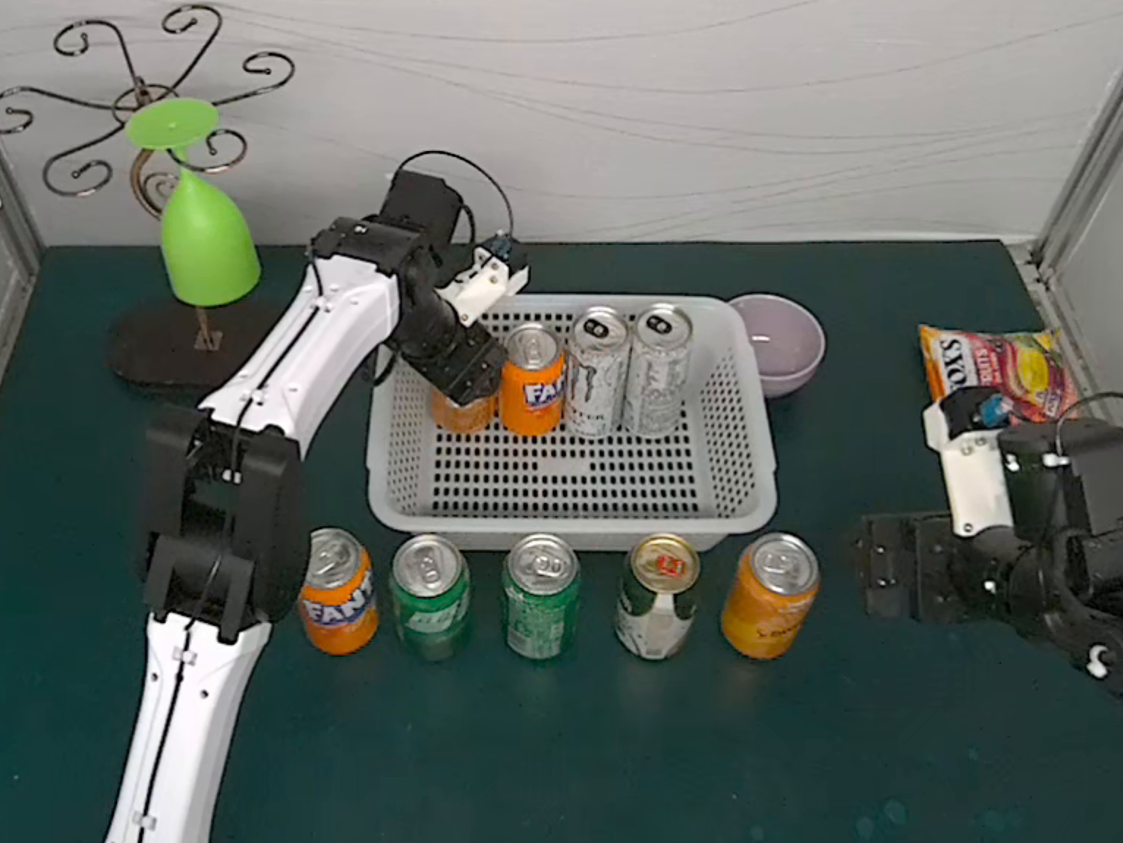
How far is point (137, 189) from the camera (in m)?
0.984
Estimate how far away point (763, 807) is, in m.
0.849
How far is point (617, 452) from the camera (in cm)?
106.6
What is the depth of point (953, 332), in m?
1.140
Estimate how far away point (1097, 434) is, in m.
0.566
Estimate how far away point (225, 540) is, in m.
0.648
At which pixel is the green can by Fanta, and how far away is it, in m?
(543, 569), 0.863 m
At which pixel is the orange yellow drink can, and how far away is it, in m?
(774, 581), 0.875 m
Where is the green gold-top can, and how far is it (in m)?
(656, 615), 0.866 m
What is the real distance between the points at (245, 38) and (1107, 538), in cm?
86.6
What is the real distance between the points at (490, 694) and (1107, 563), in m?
0.576
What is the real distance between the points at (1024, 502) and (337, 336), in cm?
42.6
